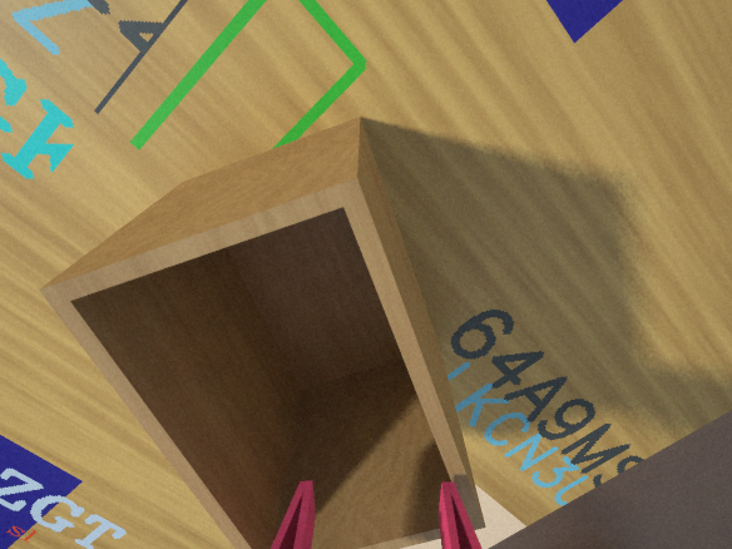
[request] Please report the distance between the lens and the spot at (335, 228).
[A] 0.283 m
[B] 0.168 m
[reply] [B] 0.168 m
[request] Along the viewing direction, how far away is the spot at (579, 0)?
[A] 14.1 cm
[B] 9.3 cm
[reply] [A] 14.1 cm
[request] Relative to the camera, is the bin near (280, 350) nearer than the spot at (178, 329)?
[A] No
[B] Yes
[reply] [A] No
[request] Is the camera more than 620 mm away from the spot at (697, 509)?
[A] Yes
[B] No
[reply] [A] Yes
